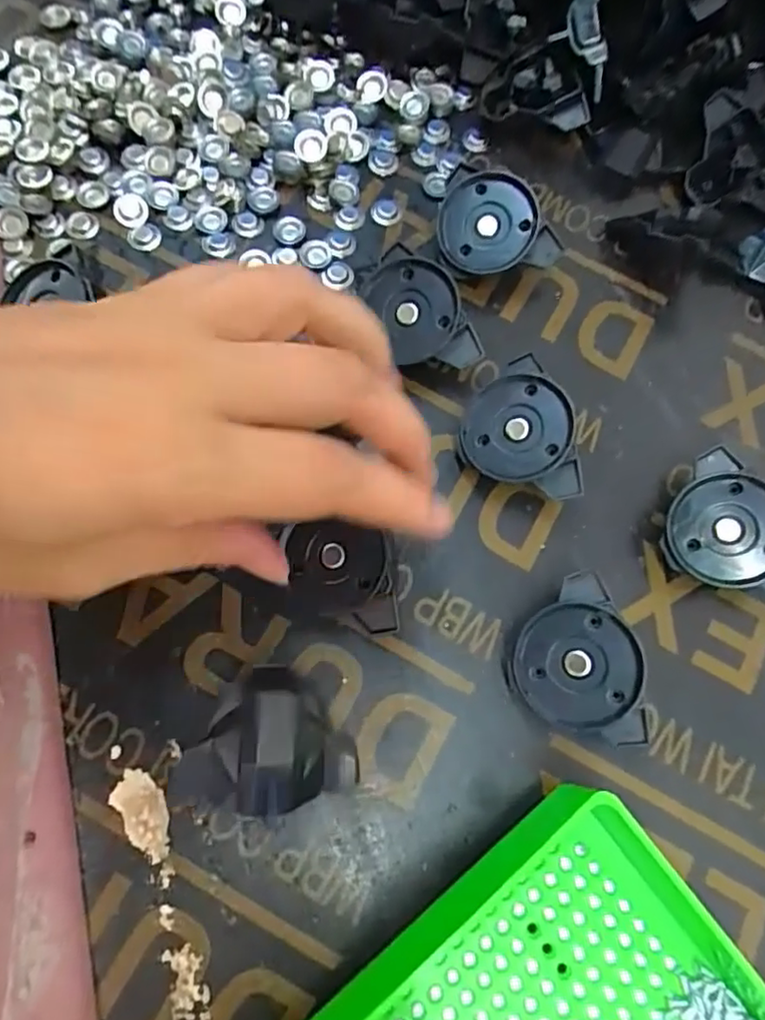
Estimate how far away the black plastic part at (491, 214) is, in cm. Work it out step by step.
Edge pixels: (437, 243), (560, 243)
Actual size ≈ 5.4 cm
Size in the image = 560 - 437 = 123 px
Focal length ≈ 600 px
Depth = focal length * actual size / size in the image = 600 * 5.4 / 123 = 26.3 cm
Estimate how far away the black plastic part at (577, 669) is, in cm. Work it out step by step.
Edge pixels: (577, 573), (578, 733)
Actual size ≈ 5.8 cm
Size in the image = sqrt((578 - 577)^2 + (733 - 573)^2) = 160 px
Depth = focal length * actual size / size in the image = 600 * 5.8 / 160 = 21.8 cm
